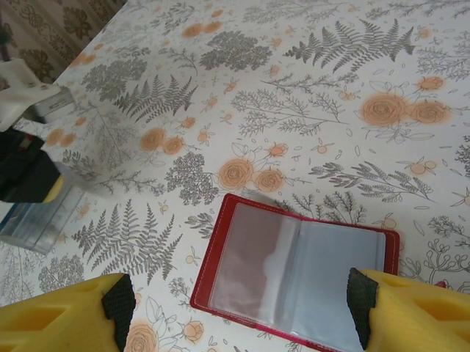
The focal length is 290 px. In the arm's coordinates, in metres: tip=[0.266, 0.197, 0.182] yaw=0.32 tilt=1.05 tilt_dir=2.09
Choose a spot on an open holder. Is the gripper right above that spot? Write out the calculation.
Open holder: pixel (294, 267)
Going straight down, the gripper lands at: (308, 329)
Error right in the image ≈ -0.006 m
Error up in the image ≈ 0.048 m
Image right, in the arm's axes = (cos(yaw), sin(yaw)) = (cos(0.32), sin(0.32)) = (0.949, 0.315)
Image up, in the arm's axes = (-sin(yaw), cos(yaw)) = (-0.315, 0.949)
Move = error right * image right + error up * image up = -0.006 * (0.949, 0.315) + 0.048 * (-0.315, 0.949) = (-0.021, 0.044) m
Goal = tip + move = (0.266, 0.197) + (-0.021, 0.044) = (0.245, 0.241) m
Distance to move = sqrt((-0.021)^2 + 0.044^2) = 0.049 m
Lined up (within 0.02 m)? 0.049 >= 0.02, so no
